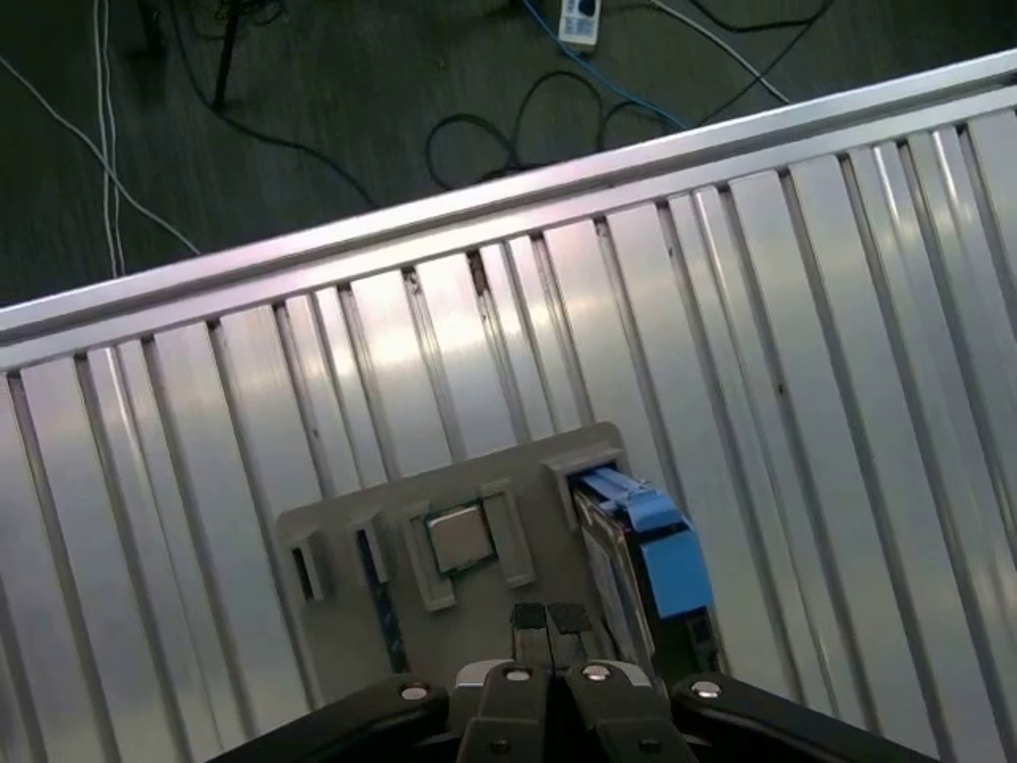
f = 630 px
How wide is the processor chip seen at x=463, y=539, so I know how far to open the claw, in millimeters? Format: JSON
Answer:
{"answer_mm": 31}
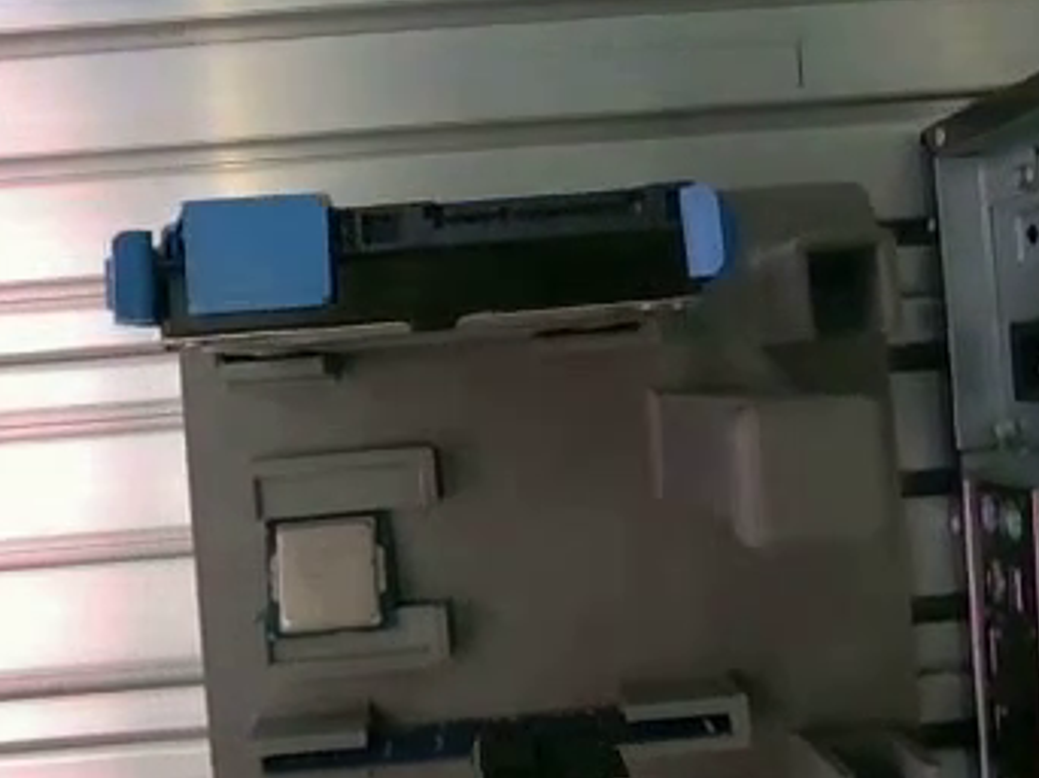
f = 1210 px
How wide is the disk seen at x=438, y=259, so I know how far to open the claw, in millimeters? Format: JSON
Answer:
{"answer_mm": 23}
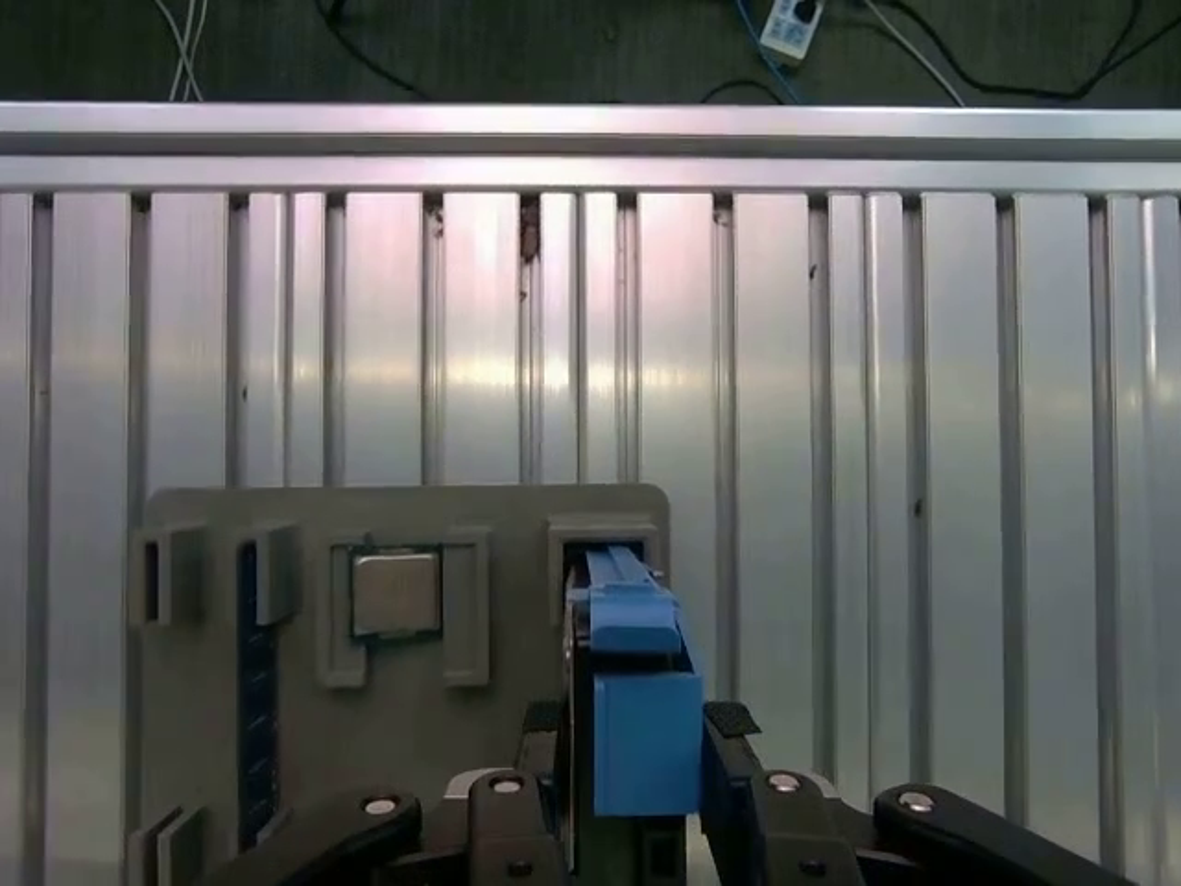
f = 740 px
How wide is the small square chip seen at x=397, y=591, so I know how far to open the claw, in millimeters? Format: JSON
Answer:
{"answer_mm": 32}
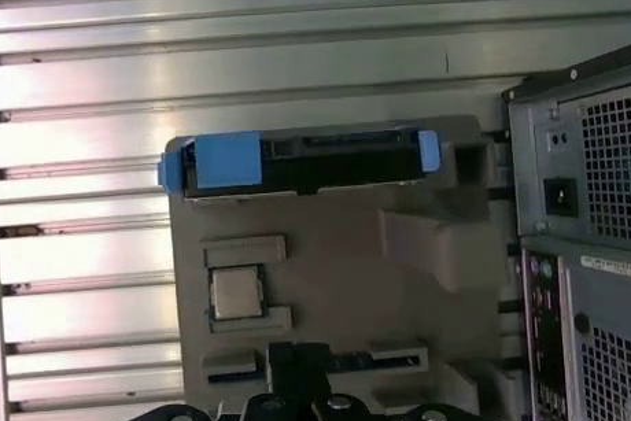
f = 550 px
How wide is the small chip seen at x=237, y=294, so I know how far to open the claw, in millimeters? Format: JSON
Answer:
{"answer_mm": 32}
